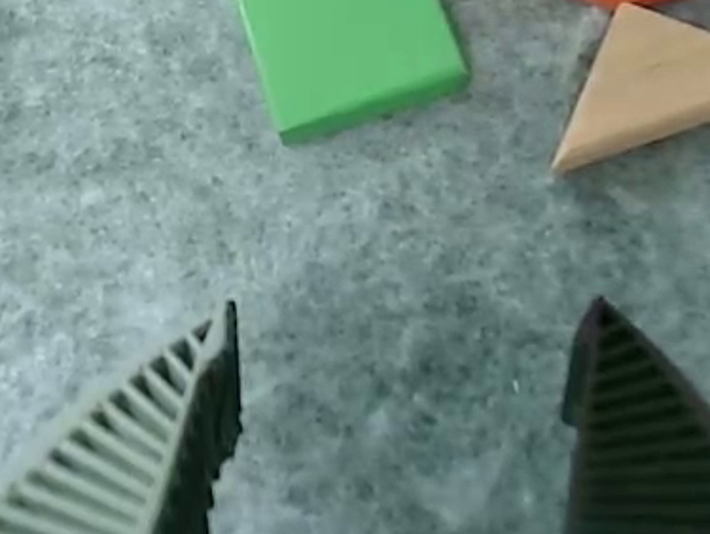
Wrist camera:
Checking: how far is the spot at pixel 63,245 from my camera right now (centimeters)? A rough figure will do. Number only. -> 14
What's the distance to the spot at pixel 29,226 from the camera position (centimeters)? A rough figure will do. Number only. -> 14
The green square near 349,23 is how far from the camera (centimeters)? A rough figure will do. Number only. -> 14
